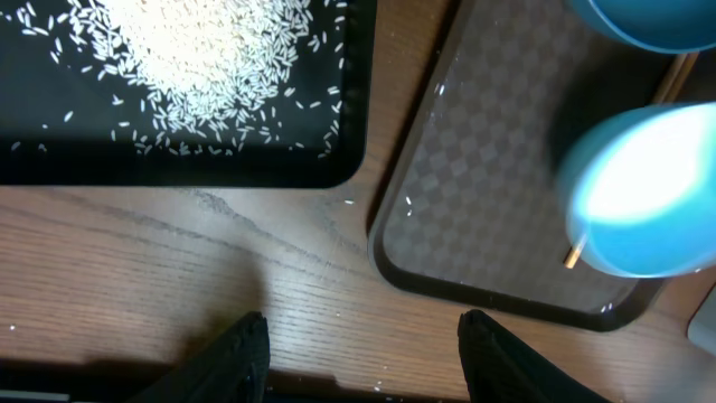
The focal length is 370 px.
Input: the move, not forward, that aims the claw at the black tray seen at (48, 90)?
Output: Left: 17.6 cm, up: 4.0 cm
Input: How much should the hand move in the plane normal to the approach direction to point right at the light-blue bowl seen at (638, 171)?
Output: Right: 20.1 cm, down: 2.3 cm
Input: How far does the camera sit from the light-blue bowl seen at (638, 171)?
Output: About 26.0 cm
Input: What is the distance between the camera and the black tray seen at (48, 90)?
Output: About 20.3 cm
